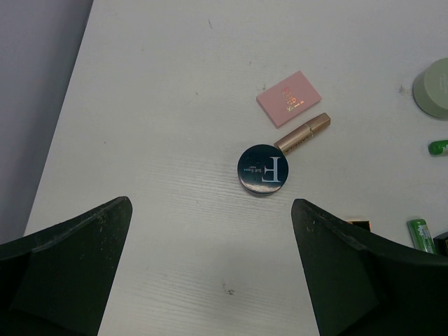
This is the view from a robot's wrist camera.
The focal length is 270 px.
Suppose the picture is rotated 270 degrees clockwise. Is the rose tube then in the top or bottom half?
Top
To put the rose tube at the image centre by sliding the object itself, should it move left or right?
Left
